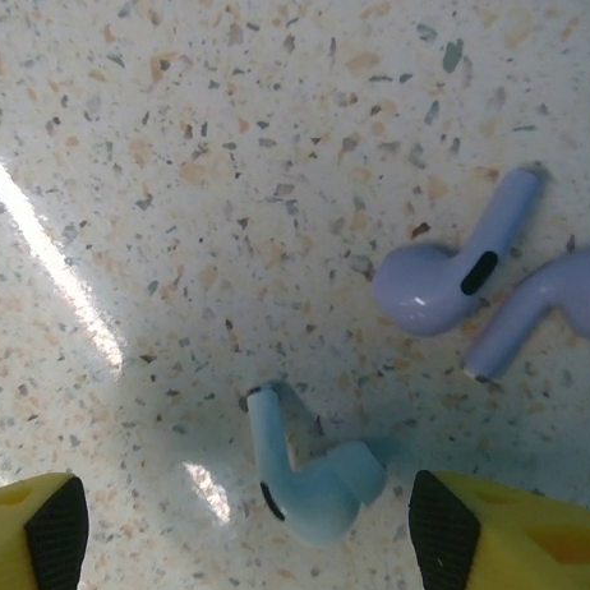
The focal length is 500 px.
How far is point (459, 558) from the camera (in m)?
0.074
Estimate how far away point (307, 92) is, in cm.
9.0
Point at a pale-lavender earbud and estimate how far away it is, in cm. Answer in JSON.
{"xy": [427, 286], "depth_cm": 8.2}
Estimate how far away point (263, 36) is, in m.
0.089
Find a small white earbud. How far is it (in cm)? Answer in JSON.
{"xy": [317, 501], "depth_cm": 9.7}
